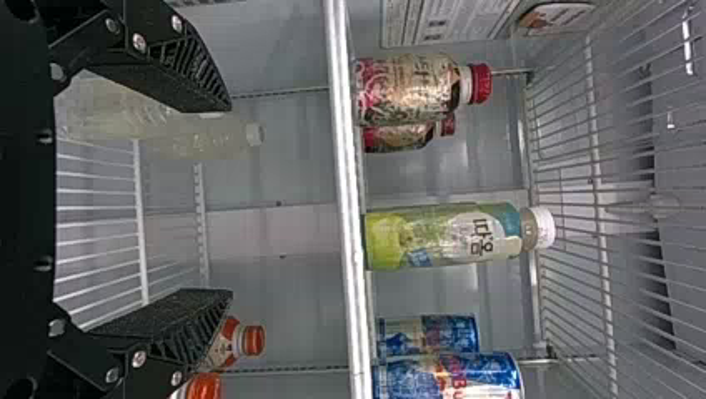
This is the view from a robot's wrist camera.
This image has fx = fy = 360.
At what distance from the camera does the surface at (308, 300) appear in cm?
62.7 centimeters.

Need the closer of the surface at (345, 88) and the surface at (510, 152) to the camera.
The surface at (345, 88).

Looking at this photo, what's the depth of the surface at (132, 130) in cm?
33.9 centimeters.

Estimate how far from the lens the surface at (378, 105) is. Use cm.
32.9 centimeters.

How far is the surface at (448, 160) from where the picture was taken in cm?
61.9 centimeters.

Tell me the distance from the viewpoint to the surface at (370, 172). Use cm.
61.9 centimeters.

